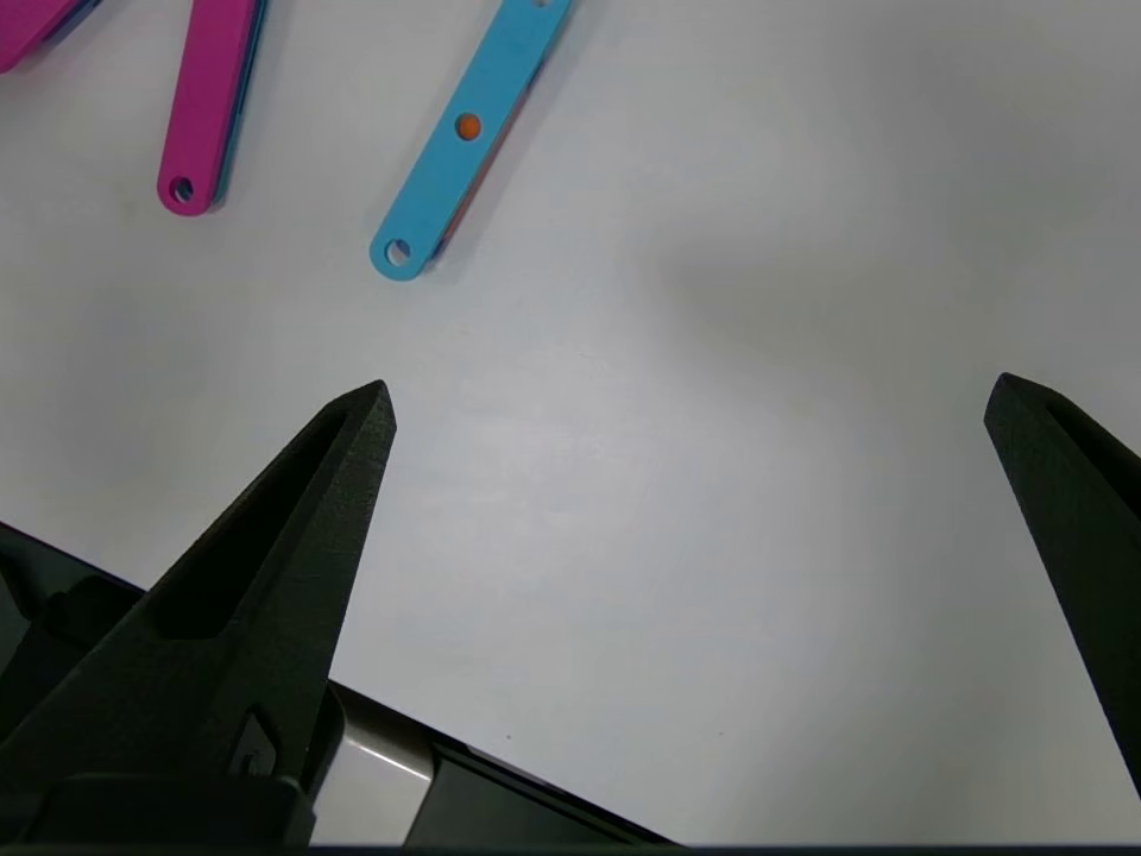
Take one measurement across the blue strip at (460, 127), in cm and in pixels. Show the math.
Real size ≈ 2.1 cm
Opposite edges: (441, 117), (494, 146)
Size in the image = √((494 − 441)² + (146 − 117)²) = 60 px
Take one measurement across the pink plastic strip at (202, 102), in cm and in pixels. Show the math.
Real size ≈ 2.2 cm
Opposite edges: (174, 96), (233, 110)
Size in the image = √((233 − 174)² + (110 − 96)²) = 61 px
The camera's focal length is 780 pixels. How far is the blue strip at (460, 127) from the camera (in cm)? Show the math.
Depth = focal length × real size ÷ size in the image = 780 × 2.1 ÷ 60 = 27.3 cm
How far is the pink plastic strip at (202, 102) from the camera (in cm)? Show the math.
Depth = focal length × real size ÷ size in the image = 780 × 2.2 ÷ 61 = 28.1 cm
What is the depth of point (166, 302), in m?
0.300
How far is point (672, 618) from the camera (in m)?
0.304
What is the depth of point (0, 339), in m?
0.308
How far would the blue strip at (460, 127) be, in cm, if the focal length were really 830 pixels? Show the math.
Depth = focal length × real size ÷ size in the image = 830 × 2.1 ÷ 60 = 29.1 cm
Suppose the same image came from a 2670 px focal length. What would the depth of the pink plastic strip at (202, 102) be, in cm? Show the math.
Depth = focal length × real size ÷ size in the image = 2670 × 2.2 ÷ 61 = 96.3 cm
